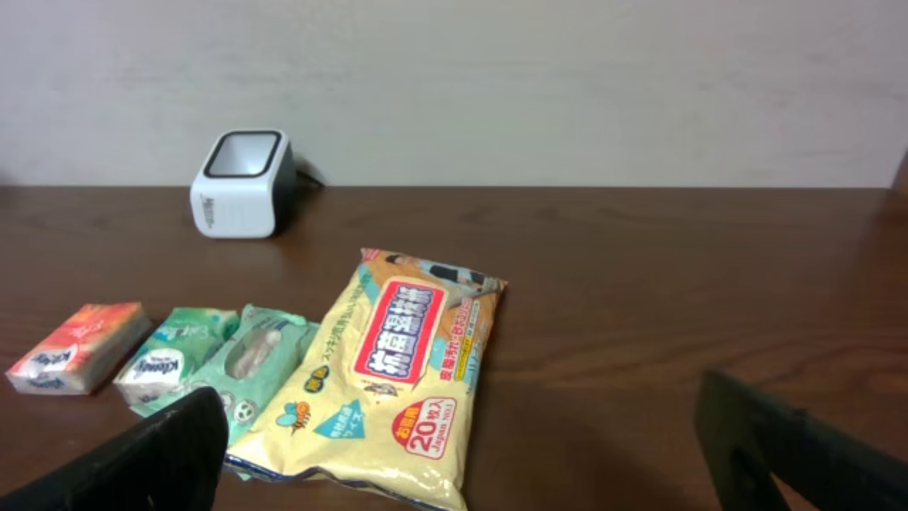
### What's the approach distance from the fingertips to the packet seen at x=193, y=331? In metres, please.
0.193

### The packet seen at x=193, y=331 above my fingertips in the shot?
yes

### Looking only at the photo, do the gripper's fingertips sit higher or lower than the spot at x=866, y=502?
higher

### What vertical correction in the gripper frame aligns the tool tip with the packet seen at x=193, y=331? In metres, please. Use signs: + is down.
0.110

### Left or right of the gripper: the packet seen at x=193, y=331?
left

